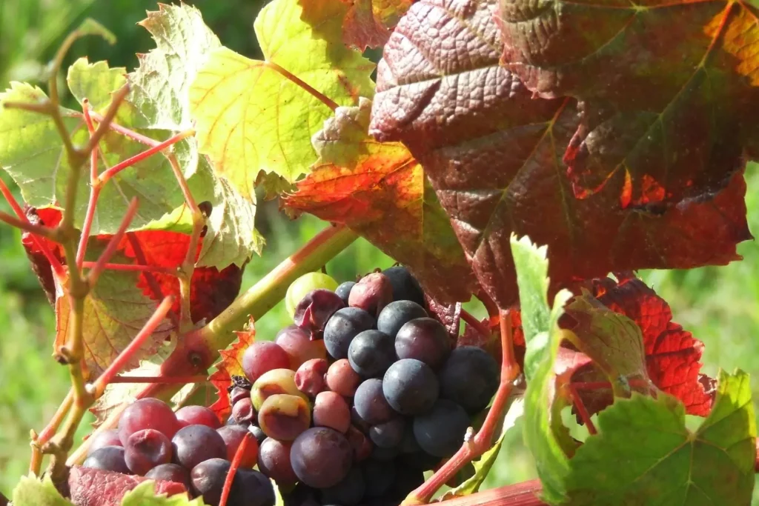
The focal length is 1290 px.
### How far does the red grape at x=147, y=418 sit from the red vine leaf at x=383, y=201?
7.4 centimeters.

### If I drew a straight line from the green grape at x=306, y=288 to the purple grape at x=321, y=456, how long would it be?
5.0 centimeters.

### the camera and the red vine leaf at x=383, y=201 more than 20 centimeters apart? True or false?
True.

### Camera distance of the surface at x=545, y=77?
25.3 centimeters.

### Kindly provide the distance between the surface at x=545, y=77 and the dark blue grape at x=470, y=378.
7.1 centimeters.

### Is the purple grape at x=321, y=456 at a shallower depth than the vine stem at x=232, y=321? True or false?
True.

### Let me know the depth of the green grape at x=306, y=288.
31.5 centimeters.

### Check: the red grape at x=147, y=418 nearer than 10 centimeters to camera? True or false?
False.

